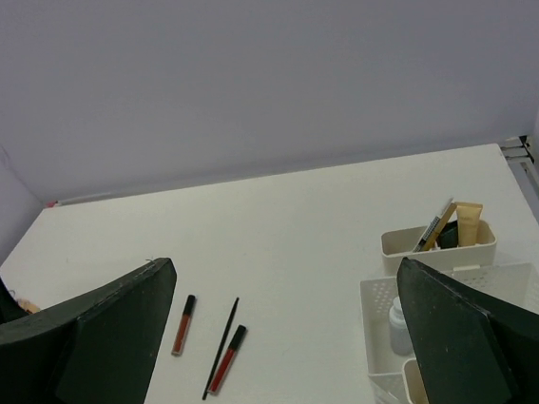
> Would the fingertips stop short of the tray seen at [375, 303] with the gripper advancing 20 cm?
a. Yes
b. No
b.
> With the beige tube seen at [469, 222] as the fixed target, is the tray seen at [375, 303] moved down or up in the image?
a. down
b. up
b.
> In the camera image, which side of the gripper is the tray seen at [375, 303] on: left or right?
a. left
b. right
b.
> Given that the beige tube seen at [469, 222] won't move, must the tray seen at [375, 303] go left or right to reach it?
a. left
b. right
b.
